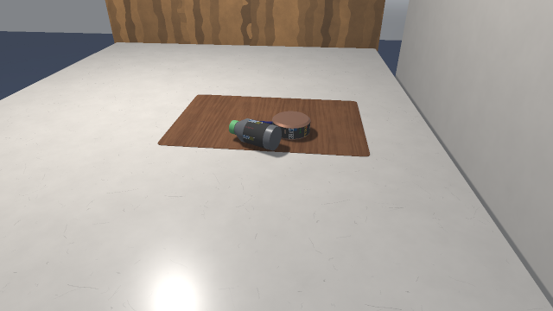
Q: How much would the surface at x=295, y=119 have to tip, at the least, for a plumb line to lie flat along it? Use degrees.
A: Around 90 degrees
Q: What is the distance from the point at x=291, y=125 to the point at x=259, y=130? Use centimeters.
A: Around 8 cm
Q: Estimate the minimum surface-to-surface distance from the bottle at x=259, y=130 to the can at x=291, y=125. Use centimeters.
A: Around 2 cm
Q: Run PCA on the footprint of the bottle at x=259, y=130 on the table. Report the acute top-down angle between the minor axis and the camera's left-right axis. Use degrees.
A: Around 60 degrees
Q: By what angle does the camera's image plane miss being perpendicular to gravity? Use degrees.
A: Around 60 degrees
